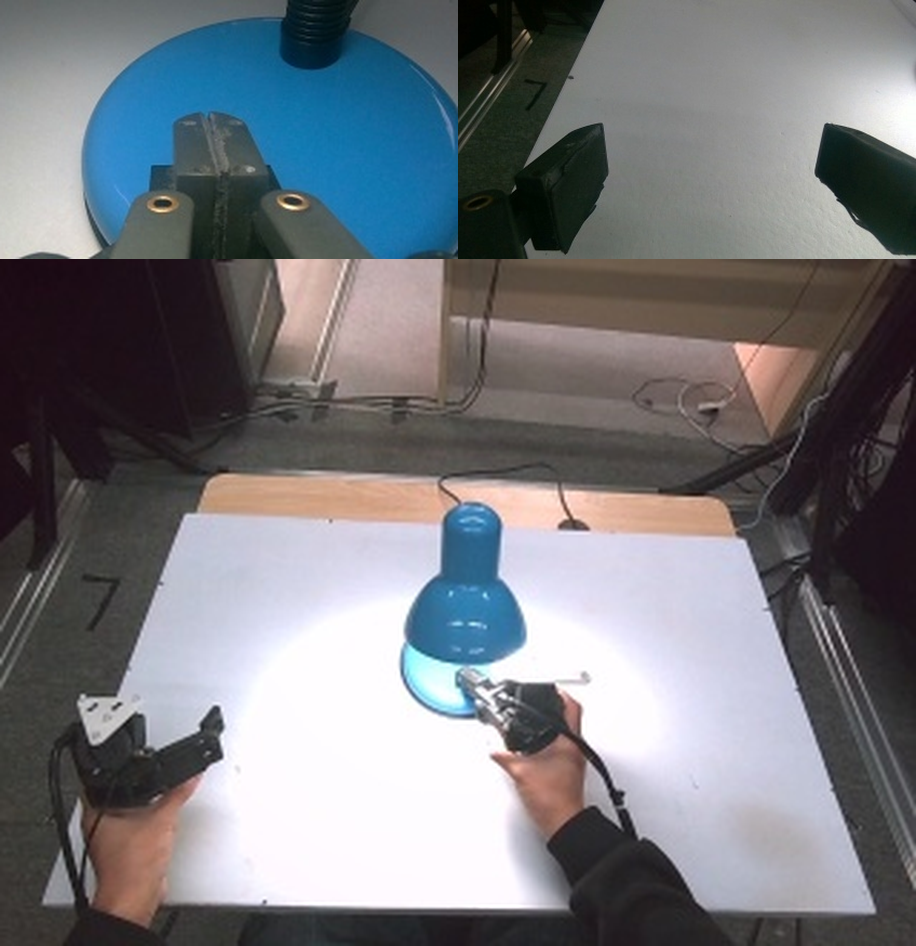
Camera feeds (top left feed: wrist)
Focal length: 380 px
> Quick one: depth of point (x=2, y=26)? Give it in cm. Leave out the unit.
23.2
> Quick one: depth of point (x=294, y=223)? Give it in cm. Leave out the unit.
6.8
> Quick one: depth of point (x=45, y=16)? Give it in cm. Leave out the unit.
23.8
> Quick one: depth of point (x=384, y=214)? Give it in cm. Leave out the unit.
11.3
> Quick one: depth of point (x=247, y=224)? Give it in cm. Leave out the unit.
8.1
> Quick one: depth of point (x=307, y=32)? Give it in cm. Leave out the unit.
14.6
